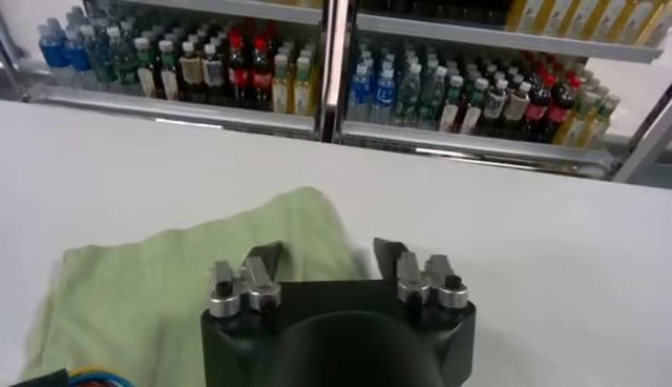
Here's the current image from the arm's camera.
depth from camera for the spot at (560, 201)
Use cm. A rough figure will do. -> 28 cm
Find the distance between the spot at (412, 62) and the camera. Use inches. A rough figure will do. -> 43 in
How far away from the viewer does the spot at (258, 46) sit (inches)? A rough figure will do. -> 42 in
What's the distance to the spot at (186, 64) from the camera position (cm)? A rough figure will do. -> 109 cm
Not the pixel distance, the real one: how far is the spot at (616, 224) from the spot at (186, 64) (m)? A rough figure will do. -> 1.17 m
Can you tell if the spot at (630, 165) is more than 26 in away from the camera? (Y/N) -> Y
